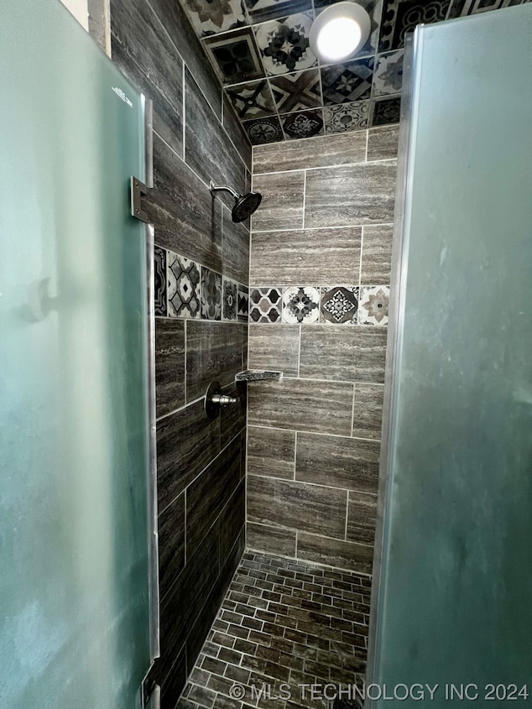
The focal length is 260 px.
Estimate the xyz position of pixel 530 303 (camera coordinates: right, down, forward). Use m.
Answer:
(0.41, -0.08, 0.41)

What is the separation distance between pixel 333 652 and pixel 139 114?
1698mm

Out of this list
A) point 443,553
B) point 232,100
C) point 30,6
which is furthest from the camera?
point 232,100

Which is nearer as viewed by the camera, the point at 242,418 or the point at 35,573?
the point at 35,573

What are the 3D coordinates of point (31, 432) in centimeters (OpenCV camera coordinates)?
(-32, 11, 35)

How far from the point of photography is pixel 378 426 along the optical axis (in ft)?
4.00

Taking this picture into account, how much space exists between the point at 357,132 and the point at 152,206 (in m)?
1.06

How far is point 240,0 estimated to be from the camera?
2.28 ft

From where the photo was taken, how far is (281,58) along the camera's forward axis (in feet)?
2.78

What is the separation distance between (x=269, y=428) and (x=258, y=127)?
1.42m

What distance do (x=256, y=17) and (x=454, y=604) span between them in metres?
1.46

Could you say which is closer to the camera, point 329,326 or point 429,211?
point 429,211

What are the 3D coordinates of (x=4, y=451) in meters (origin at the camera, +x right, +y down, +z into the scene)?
(-0.32, 0.12, 0.32)

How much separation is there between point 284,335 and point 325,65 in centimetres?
98

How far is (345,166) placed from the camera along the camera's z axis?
1.17 metres

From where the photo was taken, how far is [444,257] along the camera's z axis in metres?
0.42

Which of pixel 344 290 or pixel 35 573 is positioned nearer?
pixel 35 573

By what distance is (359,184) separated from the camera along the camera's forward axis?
3.83 ft

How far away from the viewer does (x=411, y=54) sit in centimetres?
42

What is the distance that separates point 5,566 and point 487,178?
863 millimetres

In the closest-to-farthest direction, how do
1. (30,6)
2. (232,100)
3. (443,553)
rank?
1. (30,6)
2. (443,553)
3. (232,100)

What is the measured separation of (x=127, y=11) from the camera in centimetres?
54

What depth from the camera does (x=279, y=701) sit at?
0.82 m
